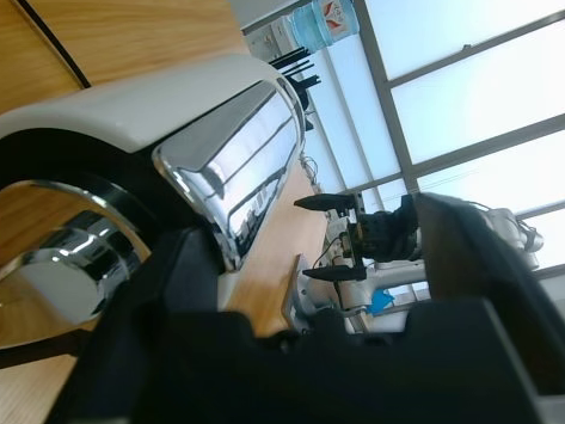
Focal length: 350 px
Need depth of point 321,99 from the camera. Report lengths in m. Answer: 2.44 m
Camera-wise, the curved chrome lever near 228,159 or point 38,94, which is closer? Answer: the curved chrome lever near 228,159
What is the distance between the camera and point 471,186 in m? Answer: 2.49 m
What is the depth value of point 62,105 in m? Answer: 0.12 m
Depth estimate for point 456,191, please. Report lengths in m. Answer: 2.52 m
